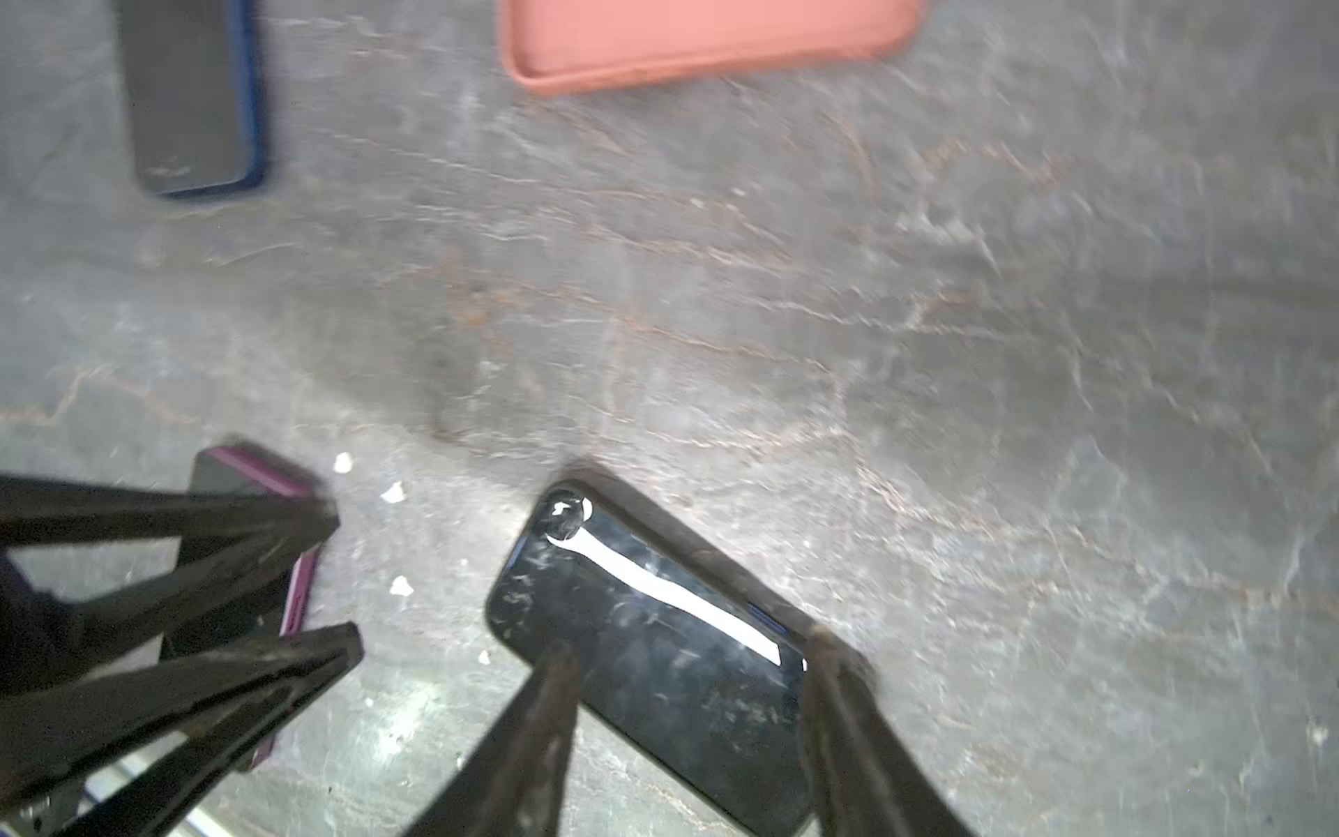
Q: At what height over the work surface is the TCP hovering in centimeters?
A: 9.3
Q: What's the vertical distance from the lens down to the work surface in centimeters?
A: 18.1
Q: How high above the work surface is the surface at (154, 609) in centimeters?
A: 8.8
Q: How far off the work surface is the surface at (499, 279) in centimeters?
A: 0.0
